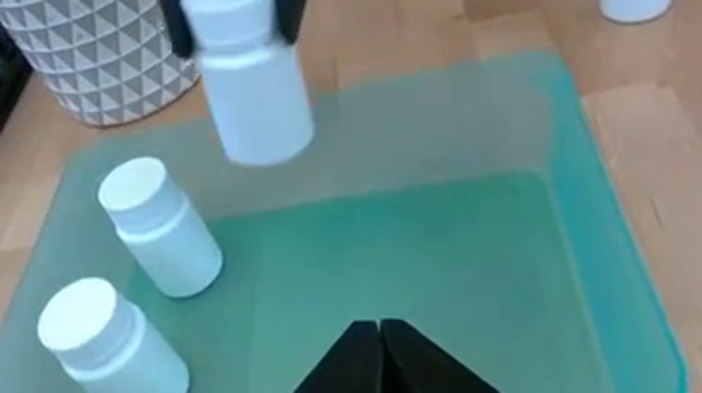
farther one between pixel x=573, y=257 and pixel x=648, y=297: pixel x=573, y=257
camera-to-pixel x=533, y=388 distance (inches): 10
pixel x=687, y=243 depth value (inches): 11
